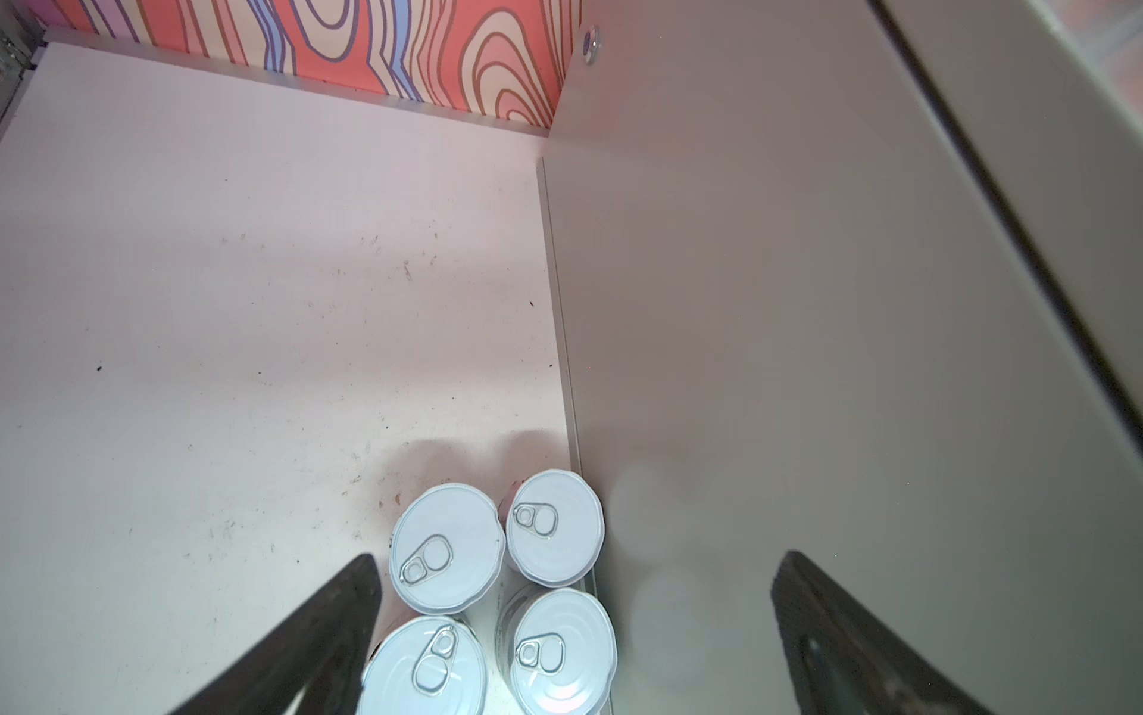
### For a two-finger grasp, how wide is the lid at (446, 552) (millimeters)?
73

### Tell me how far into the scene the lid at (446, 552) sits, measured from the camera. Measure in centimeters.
26.6

